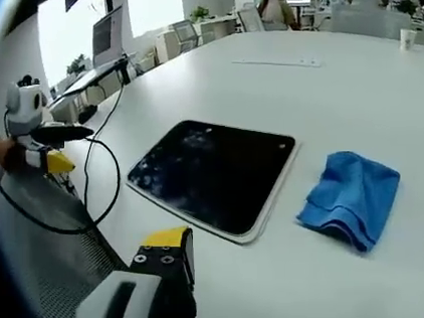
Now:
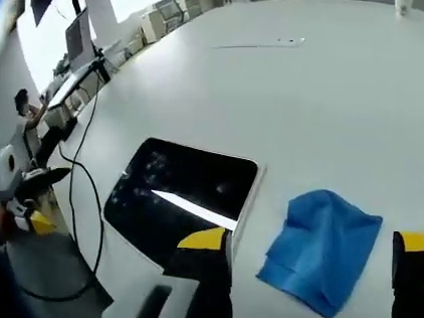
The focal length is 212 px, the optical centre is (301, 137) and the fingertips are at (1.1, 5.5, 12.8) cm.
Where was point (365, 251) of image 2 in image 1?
[390, 196]
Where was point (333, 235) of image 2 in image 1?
[364, 184]
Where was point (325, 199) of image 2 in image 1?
[355, 157]
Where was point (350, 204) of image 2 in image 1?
[374, 162]
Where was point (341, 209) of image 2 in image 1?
[367, 167]
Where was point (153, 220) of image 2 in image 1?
[188, 179]
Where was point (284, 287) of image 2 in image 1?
[326, 221]
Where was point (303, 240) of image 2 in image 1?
[339, 187]
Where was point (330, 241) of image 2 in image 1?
[362, 183]
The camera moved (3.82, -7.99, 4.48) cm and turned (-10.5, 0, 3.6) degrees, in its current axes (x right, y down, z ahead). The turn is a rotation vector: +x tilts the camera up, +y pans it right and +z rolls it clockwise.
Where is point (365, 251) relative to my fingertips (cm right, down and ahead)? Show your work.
Same point in image 1: (390, 196)
Lens distortion: too large to triangulate
Depth ≈ 15.9 cm
Right of the camera ≈ 5.5 cm
Down from the camera ≈ 9.8 cm
From the fingertips = (right, down, depth) − fingertips = (5.5, 9.8, 15.9) − (1.1, 5.5, 12.8) = (4.4, 4.3, 3.1) cm
Is that point where the fingertips would close? no
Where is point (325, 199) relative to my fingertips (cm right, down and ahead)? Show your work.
Same point in image 1: (355, 157)
Lens distortion: small
Corrected for the turn = (355, 157) rotated by (10.5, 0, -3.6) degrees = (355, 115)
Parallax in y = 115 − 199 = -84 px
Pixels from centre = 115 − 137 = -22 px
Depth = (focal length × move down − pixels from centre × move ahead) ÷ parallax = (212 × (-7.99) − (-22) × 4.48) ÷ (-84) = (-1693.88 − (-98.56)) ÷ (-84) = -1595.32 ÷ (-84) = 19.0 cm
Right of the camera ≈ 2.2 cm
Down from the camera ≈ 5.7 cm
From the fingertips = (right, down, depth) − fingertips = (2.2, 5.7, 19.0) − (1.1, 5.5, 12.8) = (1.1, 0.2, 6.2) cm
Is that point where the fingertips would close? no
